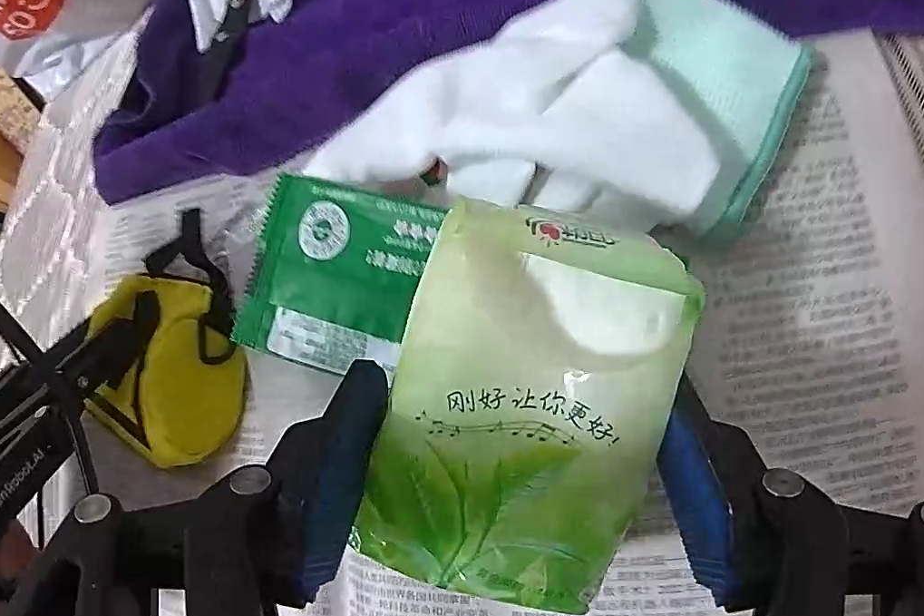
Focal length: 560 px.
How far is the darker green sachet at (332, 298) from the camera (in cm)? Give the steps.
Real span ≈ 5.3 cm
Edges: (314, 368), (360, 190)
Apparent span = sqrt((360 - 314)^2 + (368 - 190)^2) = 184 px
Depth = focal length * real span / apparent span = 560 * 5.3 / 184 = 16.1 cm
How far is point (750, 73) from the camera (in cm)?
14.5
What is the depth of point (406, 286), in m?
0.150
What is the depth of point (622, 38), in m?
0.148
